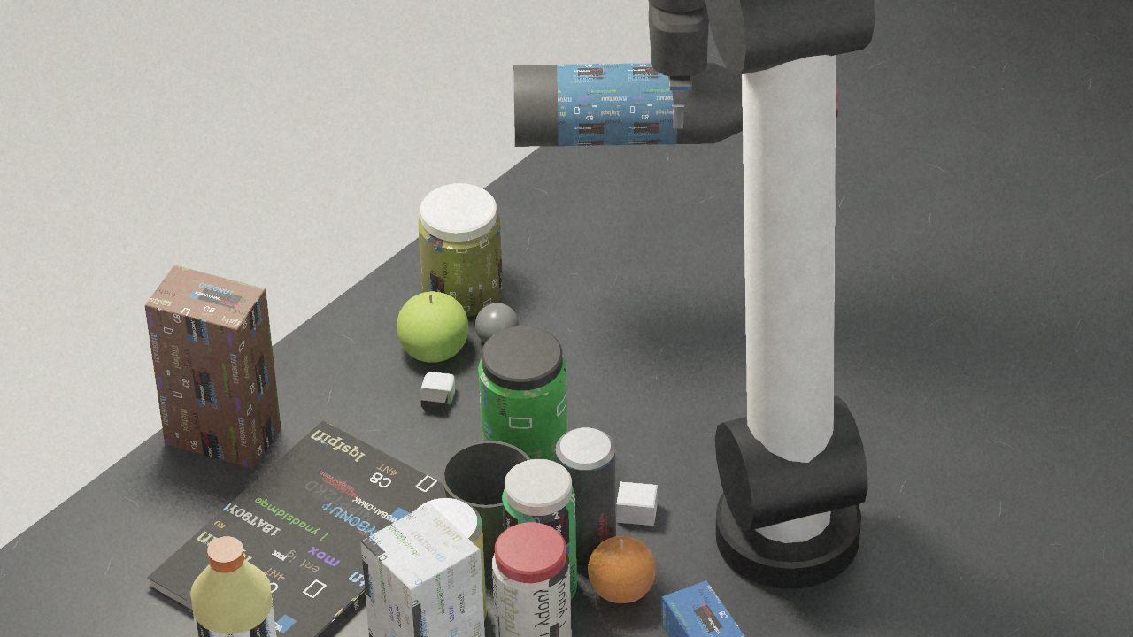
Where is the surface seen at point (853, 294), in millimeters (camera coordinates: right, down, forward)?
(286, -24, 3139)

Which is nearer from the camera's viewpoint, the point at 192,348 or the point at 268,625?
the point at 268,625

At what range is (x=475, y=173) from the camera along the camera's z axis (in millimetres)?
4285

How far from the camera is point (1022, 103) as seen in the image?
3.357 meters

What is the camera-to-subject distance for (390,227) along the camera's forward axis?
13.798 feet

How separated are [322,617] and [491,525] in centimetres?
17.2

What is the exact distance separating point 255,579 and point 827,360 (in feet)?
1.725

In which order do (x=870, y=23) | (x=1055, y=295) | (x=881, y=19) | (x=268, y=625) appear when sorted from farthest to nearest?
(x=881, y=19) → (x=1055, y=295) → (x=268, y=625) → (x=870, y=23)

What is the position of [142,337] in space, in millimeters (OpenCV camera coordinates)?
(-545, 24, 4055)

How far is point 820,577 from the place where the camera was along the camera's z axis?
2.841 meters

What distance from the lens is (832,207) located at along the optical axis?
2640 mm

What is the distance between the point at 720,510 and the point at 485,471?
21.8cm

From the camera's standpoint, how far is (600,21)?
4531mm

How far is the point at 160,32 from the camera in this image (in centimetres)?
453.1

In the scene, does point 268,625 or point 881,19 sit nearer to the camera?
point 268,625

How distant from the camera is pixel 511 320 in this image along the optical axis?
3.067 m

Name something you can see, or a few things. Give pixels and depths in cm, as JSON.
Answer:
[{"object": "box", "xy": [213, 365], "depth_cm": 289.6}, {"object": "bottle", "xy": [622, 105], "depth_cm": 290.4}]

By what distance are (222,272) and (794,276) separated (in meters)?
1.622
